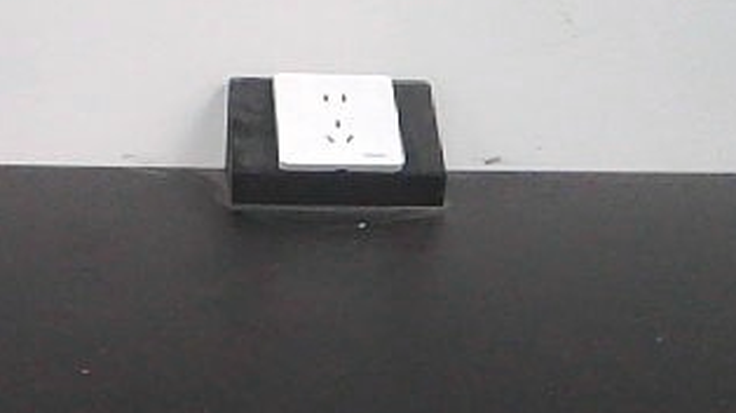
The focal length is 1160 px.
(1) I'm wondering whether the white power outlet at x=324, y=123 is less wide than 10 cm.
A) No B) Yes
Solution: B) Yes
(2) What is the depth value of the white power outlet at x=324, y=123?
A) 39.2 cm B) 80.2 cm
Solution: B) 80.2 cm
